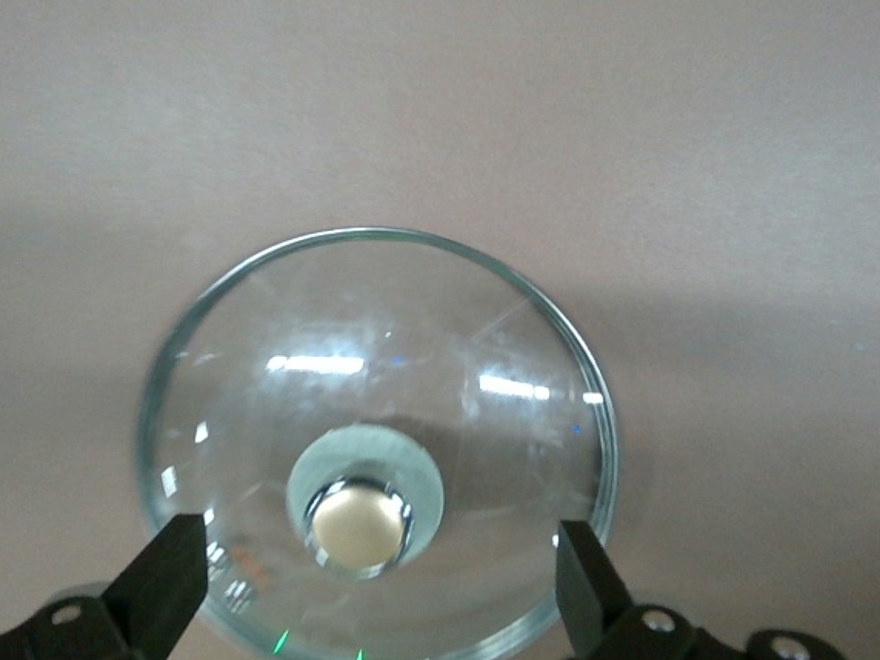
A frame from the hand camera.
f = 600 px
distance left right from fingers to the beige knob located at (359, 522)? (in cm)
1.5 cm to the left
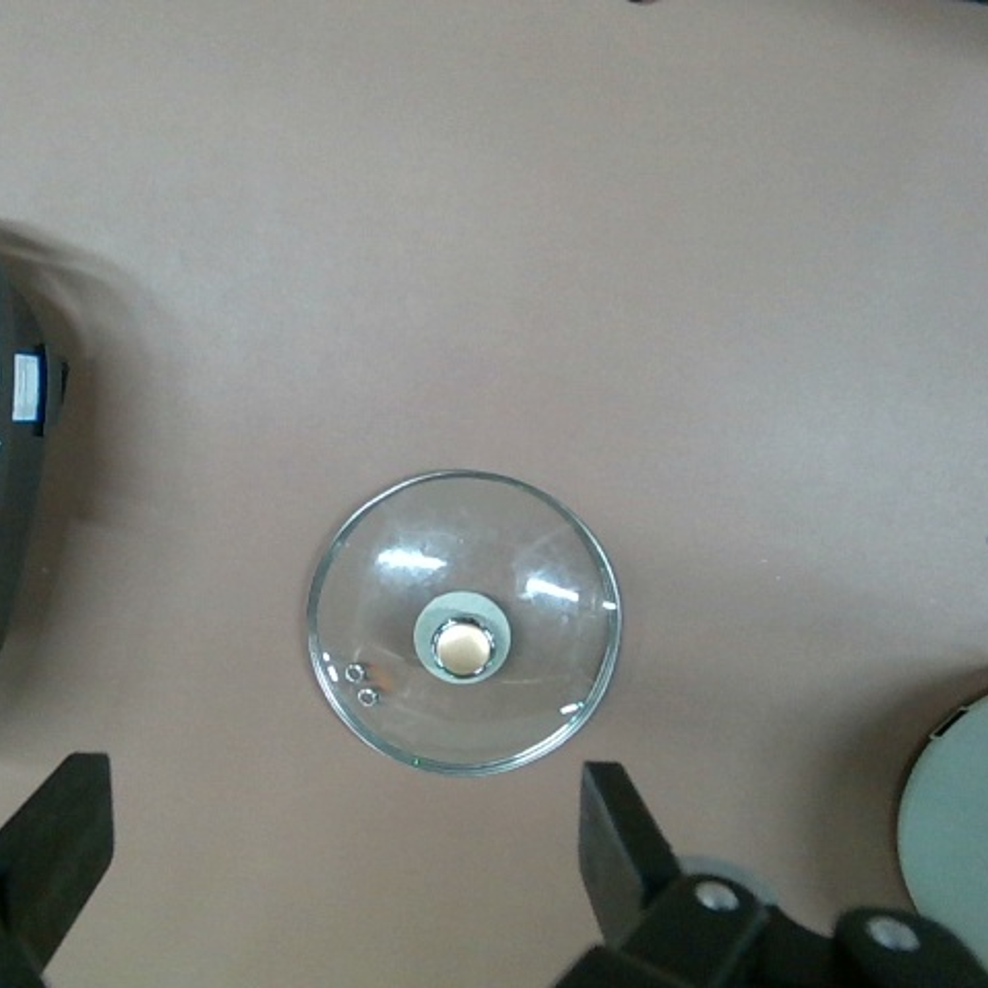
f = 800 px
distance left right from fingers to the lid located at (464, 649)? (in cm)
5.6 cm to the right
